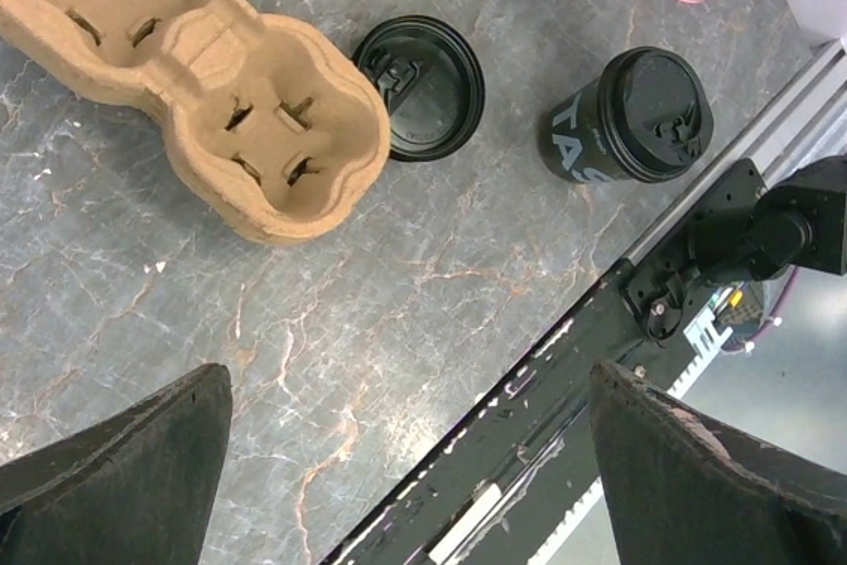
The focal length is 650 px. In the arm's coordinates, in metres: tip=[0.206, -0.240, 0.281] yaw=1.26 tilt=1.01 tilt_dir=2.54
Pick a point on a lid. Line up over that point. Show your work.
Lid: at (416, 57)
Spot straight below the gripper: (223, 350)
Offset right in the picture: about 0.115 m
Offset up in the picture: about 0.191 m
Picture right, in the arm's axes = (cos(yaw), sin(yaw)) = (cos(1.26), sin(1.26)) = (0.306, 0.952)
Picture up, in the arm's axes = (-sin(yaw), cos(yaw)) = (-0.952, 0.306)
Move = offset right * picture right + offset up * picture up = 0.115 * (0.306, 0.952) + 0.191 * (-0.952, 0.306) = (-0.147, 0.168) m
Goal = tip + move = (0.206, -0.240) + (-0.147, 0.168) = (0.059, -0.072) m
Length of the move = sqrt((-0.147)^2 + 0.168^2) = 0.223 m
Lined up before moving (within 0.02 m)? 0.223 >= 0.02, so no
